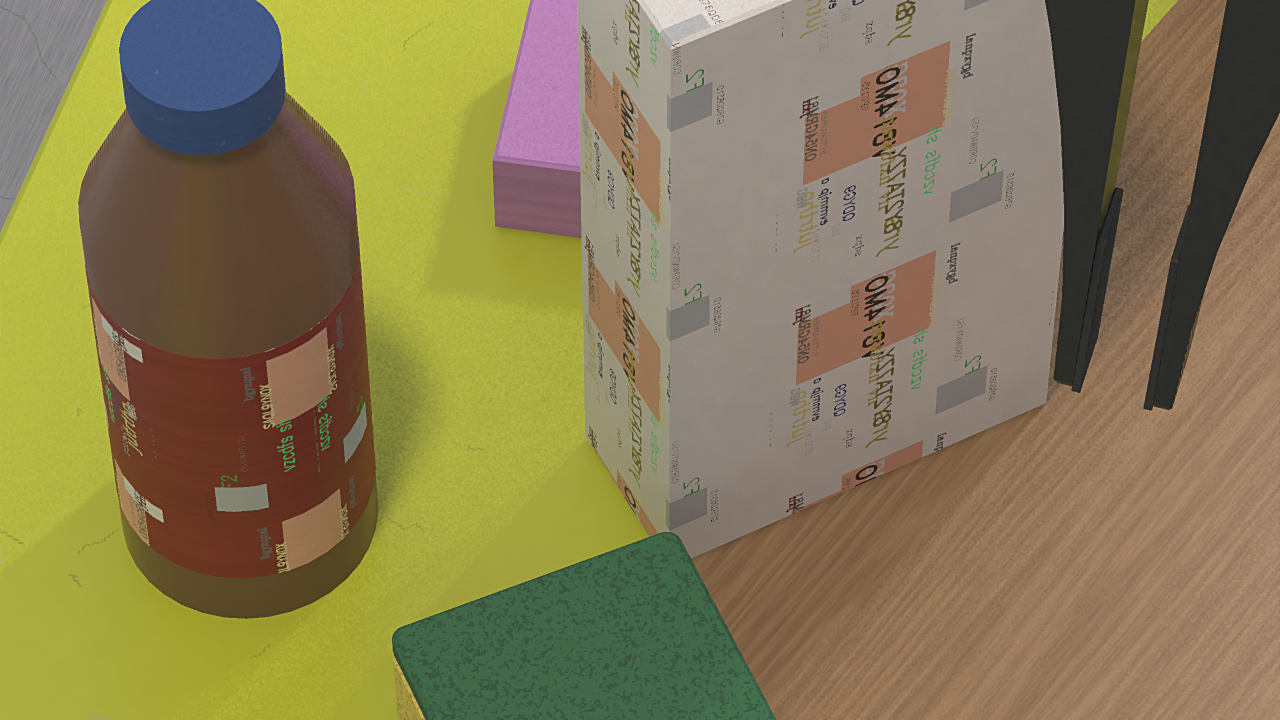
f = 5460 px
Q1. How far is the bottle at [229, 319] from me, looking through this camera (millimeters)? Roughly is fine.
A1. 1029 mm

Q2. Estimate depth: the spot at pixel [1219, 356]. Give it in millimeters. Roughly is fine.
A2. 1149 mm

Q3. dist the bottle at [229, 319] to the spot at pixel [815, 231] (millimeters)? Roughly is fine.
A3. 114 mm

Q4. Estimate, in the real 3D scene, the distance from the spot at pixel [797, 72] to the spot at pixel [1023, 73]. Give it in millimeters. Roughly is fine.
A4. 58 mm

